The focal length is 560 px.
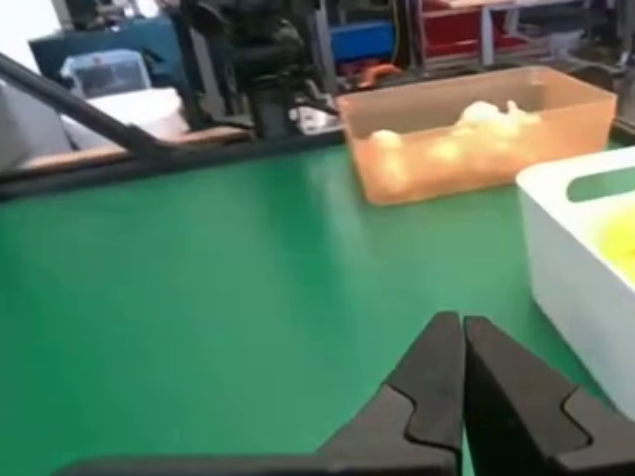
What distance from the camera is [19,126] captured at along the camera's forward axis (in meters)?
0.805

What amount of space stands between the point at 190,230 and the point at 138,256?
0.175 ft

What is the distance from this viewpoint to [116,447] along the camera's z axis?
0.306 m

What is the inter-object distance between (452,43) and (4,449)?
380.0 centimetres

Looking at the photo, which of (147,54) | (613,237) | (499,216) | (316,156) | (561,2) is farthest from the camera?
(561,2)

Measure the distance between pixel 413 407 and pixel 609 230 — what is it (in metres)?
0.326

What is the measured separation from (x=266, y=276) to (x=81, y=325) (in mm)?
131

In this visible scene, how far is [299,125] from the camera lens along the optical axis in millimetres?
728

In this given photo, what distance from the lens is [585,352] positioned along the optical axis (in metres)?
0.270

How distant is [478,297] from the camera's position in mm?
358

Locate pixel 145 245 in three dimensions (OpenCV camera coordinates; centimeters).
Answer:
(-15.0, 0.7, 52.8)

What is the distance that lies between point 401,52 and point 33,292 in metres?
3.672

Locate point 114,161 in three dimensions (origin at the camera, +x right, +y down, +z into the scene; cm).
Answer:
(-24.8, -9.6, 74.4)

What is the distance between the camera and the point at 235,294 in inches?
16.67

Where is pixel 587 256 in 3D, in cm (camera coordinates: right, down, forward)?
(12.5, 0.8, 23.9)

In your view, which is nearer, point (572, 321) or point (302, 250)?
point (572, 321)

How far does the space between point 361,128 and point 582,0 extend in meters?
3.397

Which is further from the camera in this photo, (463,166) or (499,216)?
(463,166)

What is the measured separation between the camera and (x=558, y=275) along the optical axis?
0.285 meters

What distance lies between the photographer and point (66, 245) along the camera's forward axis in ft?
1.839

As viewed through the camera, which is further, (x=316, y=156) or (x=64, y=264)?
(x=316, y=156)

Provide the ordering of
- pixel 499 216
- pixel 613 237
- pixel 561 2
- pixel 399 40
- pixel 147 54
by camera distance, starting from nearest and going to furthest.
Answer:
pixel 613 237
pixel 499 216
pixel 147 54
pixel 561 2
pixel 399 40

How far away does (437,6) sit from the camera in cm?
333.9
